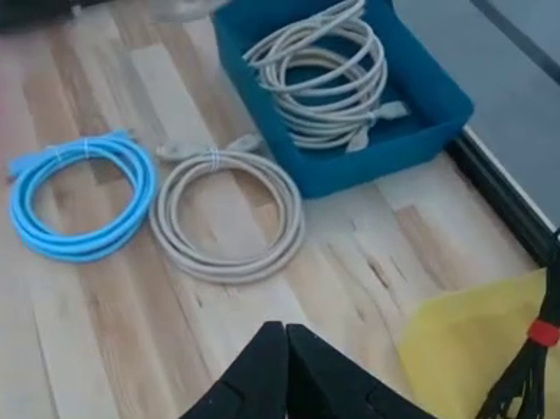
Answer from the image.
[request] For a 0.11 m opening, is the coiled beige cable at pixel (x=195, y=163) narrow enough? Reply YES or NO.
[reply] NO
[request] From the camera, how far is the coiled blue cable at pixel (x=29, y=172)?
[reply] 0.462 m
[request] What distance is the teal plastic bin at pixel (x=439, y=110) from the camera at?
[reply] 0.483 m
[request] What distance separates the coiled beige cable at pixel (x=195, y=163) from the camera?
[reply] 0.485 m
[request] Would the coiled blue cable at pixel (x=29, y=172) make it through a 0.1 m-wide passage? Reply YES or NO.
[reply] NO
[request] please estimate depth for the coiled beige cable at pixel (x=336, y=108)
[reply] 0.488 m
